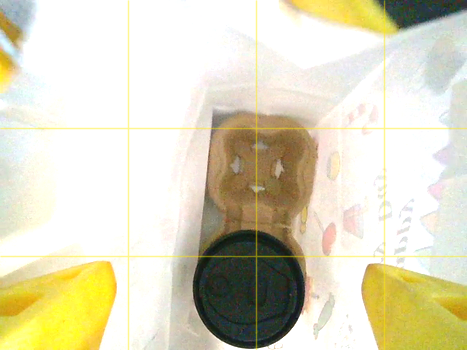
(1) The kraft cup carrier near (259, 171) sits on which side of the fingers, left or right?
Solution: Right.
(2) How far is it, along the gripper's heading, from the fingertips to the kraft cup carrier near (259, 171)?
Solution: 22.3 cm.
